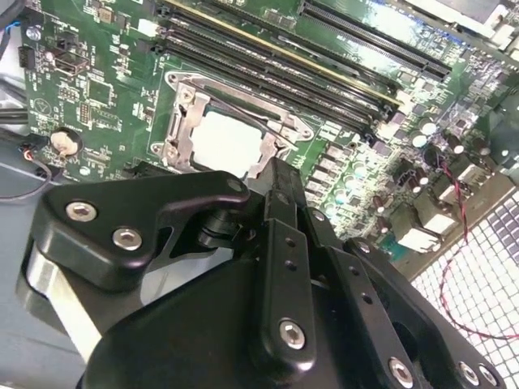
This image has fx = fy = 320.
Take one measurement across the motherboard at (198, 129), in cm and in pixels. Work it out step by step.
Real size ≈ 32.2 cm
Opposite edges: (31, 129), (486, 129)
Size in pixels = 486 - 31 = 455 px
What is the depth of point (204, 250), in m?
0.11
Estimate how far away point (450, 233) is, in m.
0.22
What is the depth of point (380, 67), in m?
0.19
